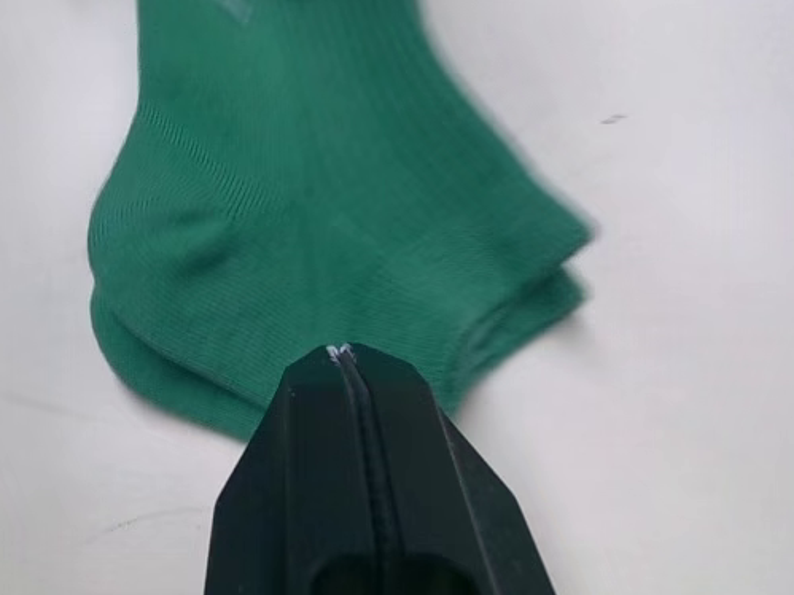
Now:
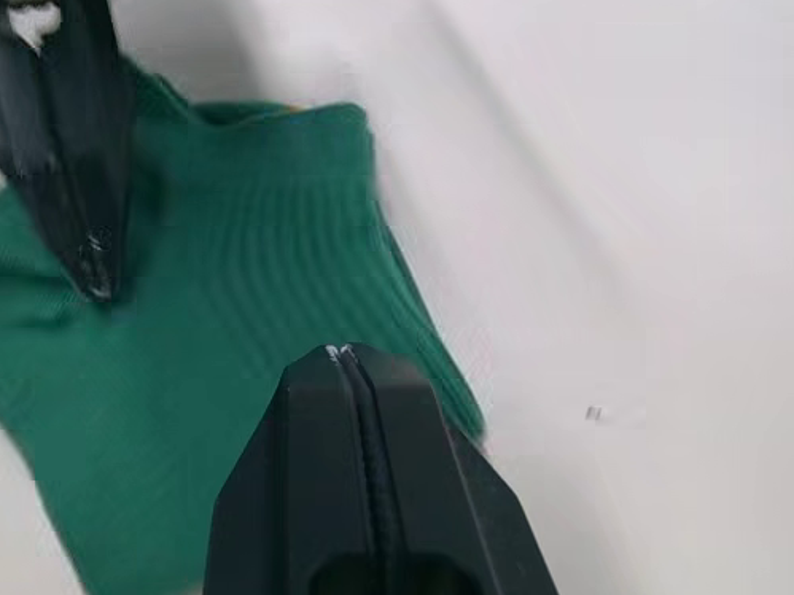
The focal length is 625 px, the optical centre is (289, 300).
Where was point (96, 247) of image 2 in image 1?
moved
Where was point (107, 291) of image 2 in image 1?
moved
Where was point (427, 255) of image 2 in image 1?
[452, 10]
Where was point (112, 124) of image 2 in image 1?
out of view
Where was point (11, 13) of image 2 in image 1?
out of view
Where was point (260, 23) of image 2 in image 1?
out of view
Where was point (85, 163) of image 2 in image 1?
out of view
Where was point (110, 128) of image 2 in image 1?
out of view
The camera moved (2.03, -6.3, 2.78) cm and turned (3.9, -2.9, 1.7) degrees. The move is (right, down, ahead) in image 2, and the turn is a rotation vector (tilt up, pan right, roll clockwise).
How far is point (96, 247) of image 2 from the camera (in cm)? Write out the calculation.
Same point in image 1: it moved, so can't triangulate
Depth by eye ≈ 12.3 cm
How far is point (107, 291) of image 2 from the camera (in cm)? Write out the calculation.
Same point in image 1: it moved, so can't triangulate
Depth by eye ≈ 12.6 cm
